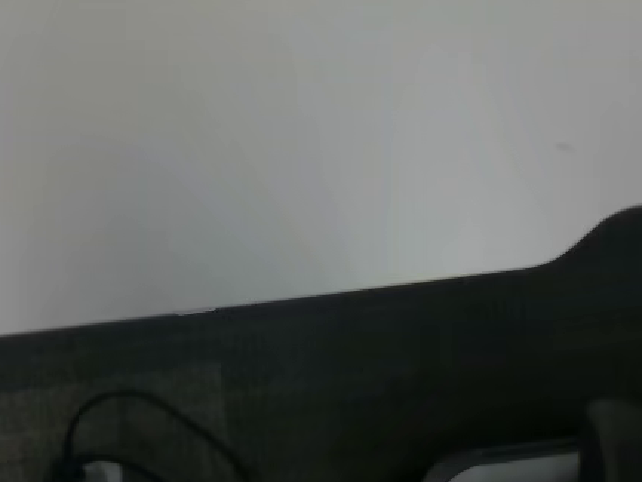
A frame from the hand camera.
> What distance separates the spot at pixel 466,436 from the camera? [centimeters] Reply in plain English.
The spot at pixel 466,436 sits 129.9 centimetres from the camera.
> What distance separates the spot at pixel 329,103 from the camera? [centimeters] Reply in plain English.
The spot at pixel 329,103 sits 48.4 centimetres from the camera.
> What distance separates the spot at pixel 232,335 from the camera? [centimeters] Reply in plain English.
The spot at pixel 232,335 sits 130.4 centimetres from the camera.
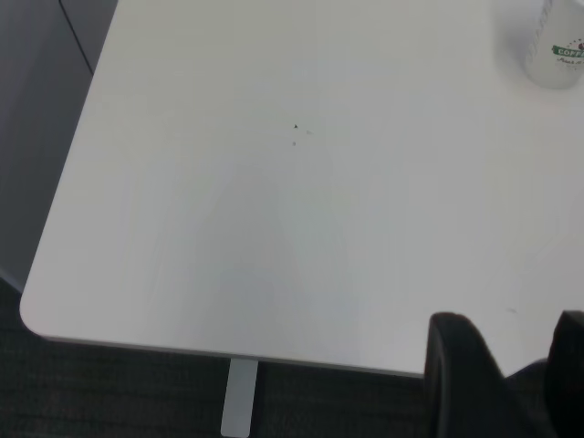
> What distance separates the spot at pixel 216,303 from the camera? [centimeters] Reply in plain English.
The spot at pixel 216,303 sits 48.6 centimetres from the camera.
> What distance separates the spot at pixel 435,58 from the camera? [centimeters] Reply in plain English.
The spot at pixel 435,58 sits 60.0 centimetres from the camera.
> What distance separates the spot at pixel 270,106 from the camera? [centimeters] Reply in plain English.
The spot at pixel 270,106 sits 57.5 centimetres from the camera.
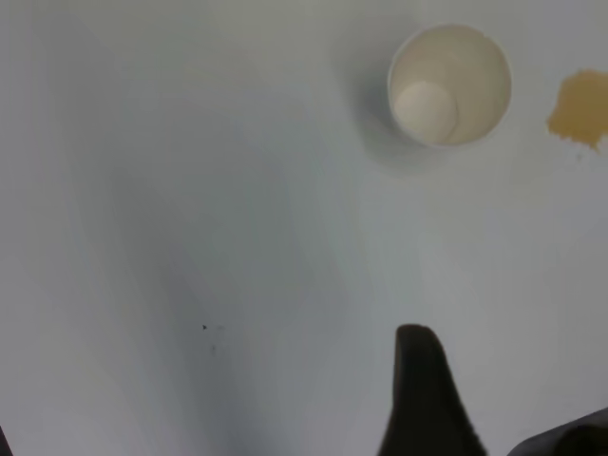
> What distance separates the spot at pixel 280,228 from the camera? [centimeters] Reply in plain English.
The spot at pixel 280,228 sits 54.8 centimetres from the camera.
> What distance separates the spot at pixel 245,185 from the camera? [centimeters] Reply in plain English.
The spot at pixel 245,185 sits 54.8 centimetres from the camera.
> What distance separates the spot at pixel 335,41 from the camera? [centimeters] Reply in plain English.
The spot at pixel 335,41 sits 54.1 centimetres from the camera.
